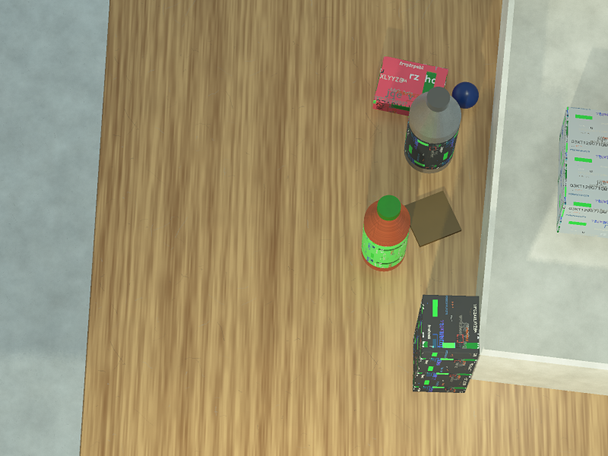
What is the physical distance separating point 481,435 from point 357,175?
15.64 inches

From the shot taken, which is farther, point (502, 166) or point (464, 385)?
point (502, 166)

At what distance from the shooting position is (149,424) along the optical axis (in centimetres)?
207.6

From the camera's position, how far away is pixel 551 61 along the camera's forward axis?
88.60 inches

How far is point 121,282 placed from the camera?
214.3 centimetres

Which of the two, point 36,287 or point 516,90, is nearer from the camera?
point 516,90

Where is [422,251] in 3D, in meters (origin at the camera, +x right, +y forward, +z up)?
(0.160, 2.157, -0.032)

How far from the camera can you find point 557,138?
7.250ft

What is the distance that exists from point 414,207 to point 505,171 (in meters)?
0.139

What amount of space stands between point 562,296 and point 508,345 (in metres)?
0.103

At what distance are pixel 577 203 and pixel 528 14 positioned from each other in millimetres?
347

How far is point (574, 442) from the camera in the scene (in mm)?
2066

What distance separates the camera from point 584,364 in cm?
197.8

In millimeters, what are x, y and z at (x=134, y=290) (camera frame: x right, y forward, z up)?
(-228, 2139, -84)

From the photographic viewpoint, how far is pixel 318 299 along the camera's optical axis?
213.4 cm

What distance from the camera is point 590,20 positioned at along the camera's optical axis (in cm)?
227.3
